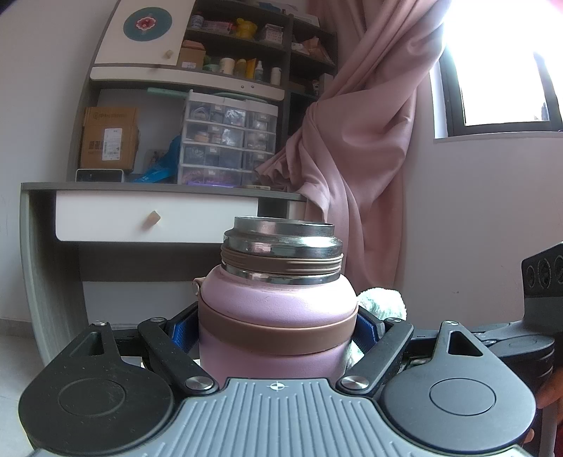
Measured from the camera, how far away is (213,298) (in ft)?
0.32

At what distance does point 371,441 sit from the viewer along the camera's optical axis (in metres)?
0.04

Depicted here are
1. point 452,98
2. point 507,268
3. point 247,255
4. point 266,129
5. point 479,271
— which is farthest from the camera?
point 266,129

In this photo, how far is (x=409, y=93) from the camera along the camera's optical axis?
2.501 ft

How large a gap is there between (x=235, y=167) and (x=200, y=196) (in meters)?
0.40

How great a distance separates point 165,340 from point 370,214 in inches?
35.50

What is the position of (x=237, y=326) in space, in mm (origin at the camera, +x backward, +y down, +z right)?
(-91, 29, -16)

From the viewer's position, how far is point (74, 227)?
52.7 centimetres

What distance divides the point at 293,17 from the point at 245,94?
592 millimetres

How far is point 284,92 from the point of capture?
109.5 centimetres

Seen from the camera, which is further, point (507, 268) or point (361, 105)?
point (361, 105)

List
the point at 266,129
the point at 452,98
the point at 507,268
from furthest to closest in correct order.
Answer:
the point at 266,129 > the point at 452,98 > the point at 507,268

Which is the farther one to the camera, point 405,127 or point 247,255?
point 405,127

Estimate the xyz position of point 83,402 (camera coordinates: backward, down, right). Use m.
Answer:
(-0.044, 0.040, -0.051)

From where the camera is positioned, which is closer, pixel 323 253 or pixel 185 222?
pixel 323 253

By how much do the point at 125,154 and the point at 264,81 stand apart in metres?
0.73

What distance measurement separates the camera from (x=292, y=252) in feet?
0.31

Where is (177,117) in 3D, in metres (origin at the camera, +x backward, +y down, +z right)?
(-1.087, -0.606, -0.502)

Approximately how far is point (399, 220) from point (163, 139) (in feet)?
3.54

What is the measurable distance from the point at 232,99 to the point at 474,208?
0.98 metres

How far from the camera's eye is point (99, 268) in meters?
1.04

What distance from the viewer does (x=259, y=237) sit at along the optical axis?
97 millimetres

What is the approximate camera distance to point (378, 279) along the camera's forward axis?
0.89m
